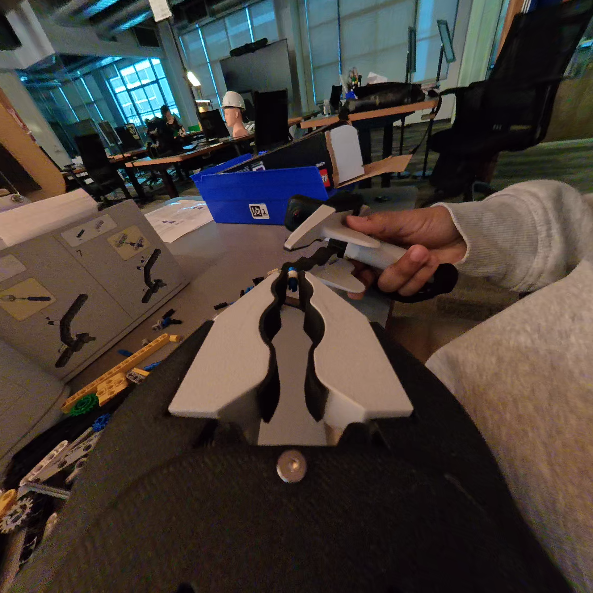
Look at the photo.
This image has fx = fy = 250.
Compute the depth of the open instruction booklet at <80, 288> in camera coordinates. approx. 26.0 cm
Which of point <255, 310> and the blue bin at <257, 195> is at the greater distance from the camera? the blue bin at <257, 195>
Would the yellow beam at <128, 362> be more than 50 cm from the camera in this shot? nope
In this picture, how far from the camera is the green gear at <84, 405>? approx. 21.5 cm
